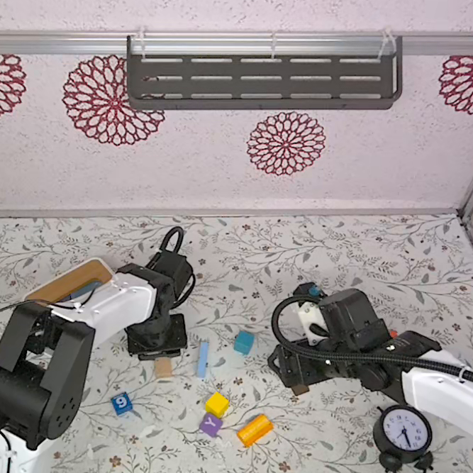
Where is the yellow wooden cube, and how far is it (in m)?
(218, 405), 0.916 m
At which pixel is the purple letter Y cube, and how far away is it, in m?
(210, 424), 0.903 m
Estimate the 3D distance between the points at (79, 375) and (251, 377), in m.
0.481
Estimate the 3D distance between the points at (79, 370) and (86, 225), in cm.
70.8
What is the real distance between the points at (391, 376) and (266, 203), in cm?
71.6
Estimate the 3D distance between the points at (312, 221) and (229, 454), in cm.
58.4
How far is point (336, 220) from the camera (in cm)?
123.3
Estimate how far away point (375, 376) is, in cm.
62.4
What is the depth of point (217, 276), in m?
1.130
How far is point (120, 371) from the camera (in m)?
0.982
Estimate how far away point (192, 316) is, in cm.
106.3
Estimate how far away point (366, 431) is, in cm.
90.6
